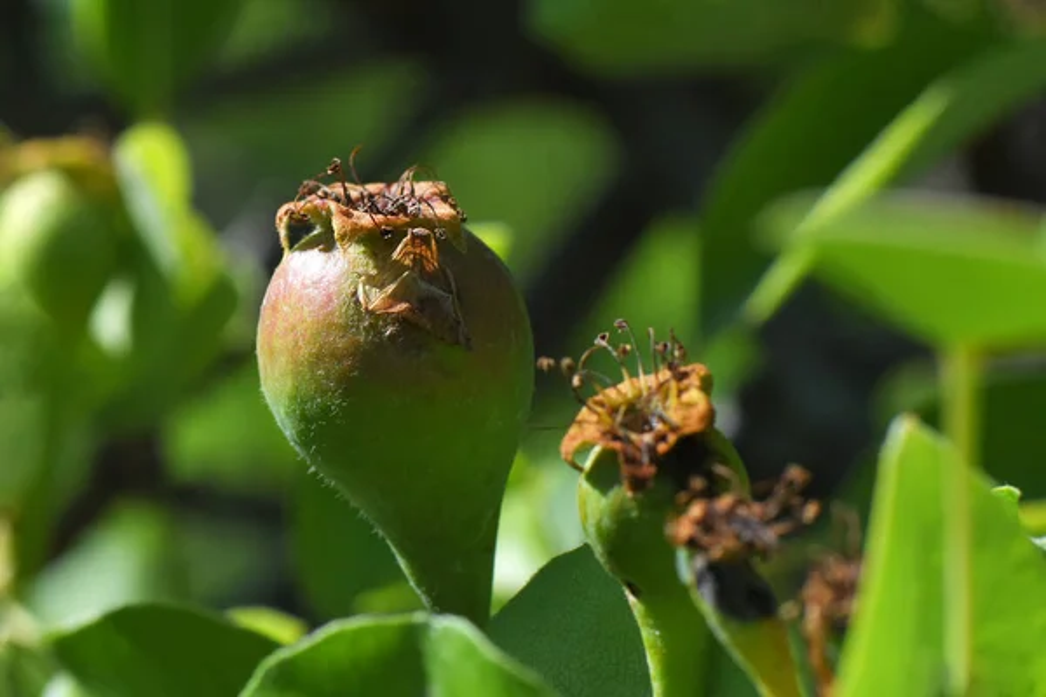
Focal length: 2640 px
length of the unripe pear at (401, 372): 1 in.
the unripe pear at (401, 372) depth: 6 in.
